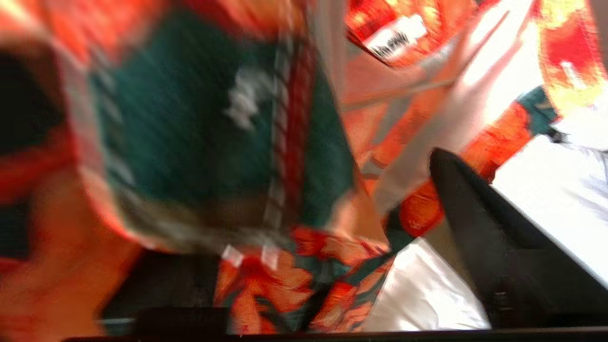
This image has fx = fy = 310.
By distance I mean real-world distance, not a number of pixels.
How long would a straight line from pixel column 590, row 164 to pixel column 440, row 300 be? Roughly 0.820 m.
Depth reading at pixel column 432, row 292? Roughly 0.678 m.
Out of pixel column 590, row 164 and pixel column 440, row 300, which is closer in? Pixel column 440, row 300.
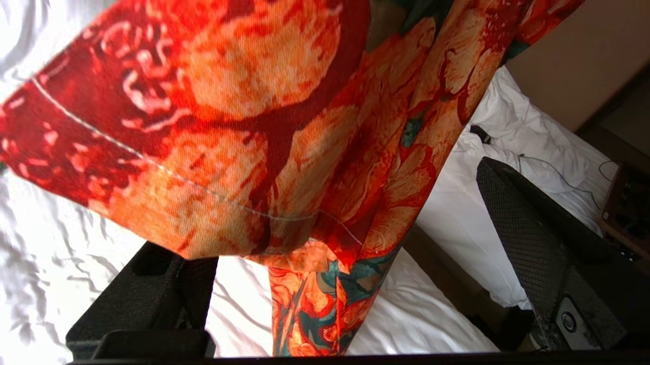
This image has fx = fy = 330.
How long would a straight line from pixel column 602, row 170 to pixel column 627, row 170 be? Roughly 0.229 m.
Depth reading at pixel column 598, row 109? Roughly 2.072 m.
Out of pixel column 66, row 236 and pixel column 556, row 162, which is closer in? Pixel column 66, row 236.
